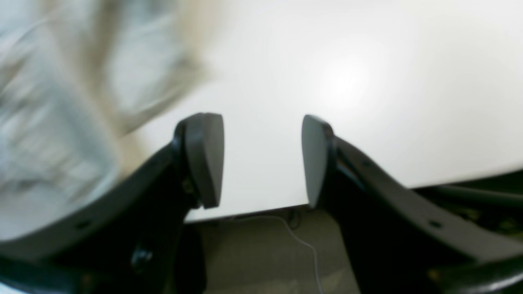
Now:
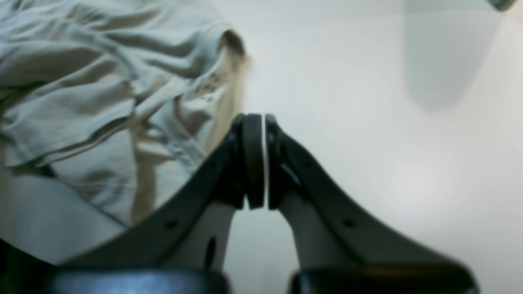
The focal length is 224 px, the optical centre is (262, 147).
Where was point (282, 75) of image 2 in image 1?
out of view
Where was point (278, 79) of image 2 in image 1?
out of view
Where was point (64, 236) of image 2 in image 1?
out of view
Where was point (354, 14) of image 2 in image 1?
out of view
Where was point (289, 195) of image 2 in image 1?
on the gripper
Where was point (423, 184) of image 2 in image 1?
[299, 31]
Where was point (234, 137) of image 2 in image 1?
on the gripper
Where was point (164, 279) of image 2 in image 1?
on the gripper
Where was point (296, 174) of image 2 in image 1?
on the gripper
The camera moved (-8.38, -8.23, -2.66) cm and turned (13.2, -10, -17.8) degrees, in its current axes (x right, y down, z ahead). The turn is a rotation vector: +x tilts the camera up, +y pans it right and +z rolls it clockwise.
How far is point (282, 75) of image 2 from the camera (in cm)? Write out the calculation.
Match in image 1: out of view, so can't triangulate
Estimated depth ≈ 27.9 cm
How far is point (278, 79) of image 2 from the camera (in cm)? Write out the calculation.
Match in image 1: out of view, so can't triangulate
Estimated depth ≈ 27.8 cm
